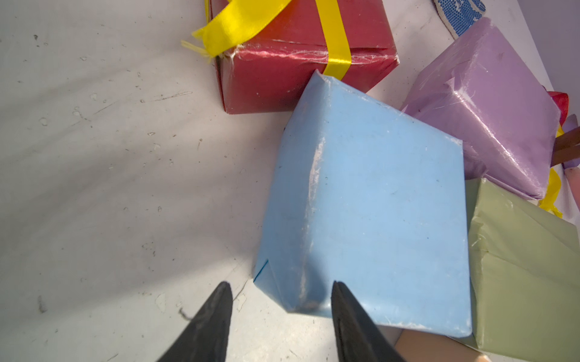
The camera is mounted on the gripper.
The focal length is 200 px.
far object the spot at pixel (356, 220) vs the spot at pixel (185, 66): The spot at pixel (185, 66)
the spot at pixel (97, 134) distance from viewpoint: 149 millimetres
the spot at pixel (197, 188) camera distance: 164 millimetres
depth margin the spot at pixel (427, 117) over the spot at pixel (145, 80): 36 millimetres
